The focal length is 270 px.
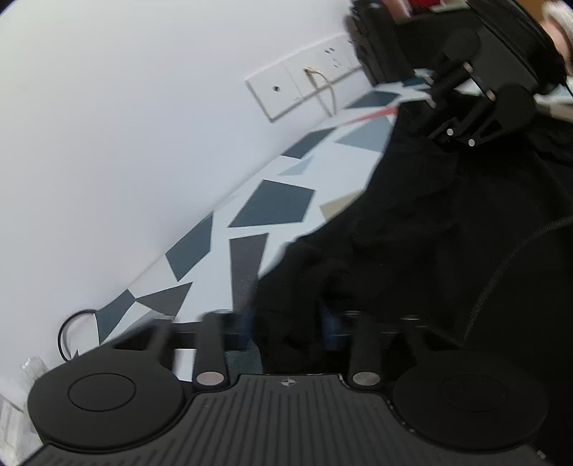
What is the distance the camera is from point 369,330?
0.078 meters

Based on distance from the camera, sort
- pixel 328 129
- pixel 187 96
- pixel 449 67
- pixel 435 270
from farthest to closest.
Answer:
1. pixel 328 129
2. pixel 187 96
3. pixel 449 67
4. pixel 435 270

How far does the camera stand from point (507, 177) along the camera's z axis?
0.509 ft

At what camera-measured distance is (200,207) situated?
0.410 meters

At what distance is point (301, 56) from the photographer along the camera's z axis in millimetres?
411

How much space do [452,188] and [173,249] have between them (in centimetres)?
36.8

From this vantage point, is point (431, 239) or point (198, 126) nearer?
point (431, 239)

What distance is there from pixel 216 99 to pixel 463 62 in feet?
1.143

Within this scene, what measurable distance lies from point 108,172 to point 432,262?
1.344ft

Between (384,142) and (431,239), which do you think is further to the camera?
(384,142)

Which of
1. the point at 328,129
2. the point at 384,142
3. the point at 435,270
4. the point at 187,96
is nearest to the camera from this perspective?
the point at 435,270

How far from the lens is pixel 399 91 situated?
41.4 centimetres

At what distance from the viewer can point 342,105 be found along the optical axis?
48.4 cm

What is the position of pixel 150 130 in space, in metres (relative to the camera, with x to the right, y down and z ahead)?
(-0.205, -0.158, 0.337)

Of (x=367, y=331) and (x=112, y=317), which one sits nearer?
(x=367, y=331)

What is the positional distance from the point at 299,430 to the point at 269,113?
453 mm

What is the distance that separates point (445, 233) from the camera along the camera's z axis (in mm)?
155

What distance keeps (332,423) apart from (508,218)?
0.169 meters

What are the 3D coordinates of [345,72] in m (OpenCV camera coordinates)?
(0.117, -0.335, 0.464)

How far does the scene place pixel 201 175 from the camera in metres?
0.397

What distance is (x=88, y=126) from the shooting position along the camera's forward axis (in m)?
0.282

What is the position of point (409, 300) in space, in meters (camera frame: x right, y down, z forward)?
(0.069, 0.036, 0.138)

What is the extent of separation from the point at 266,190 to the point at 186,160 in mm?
142
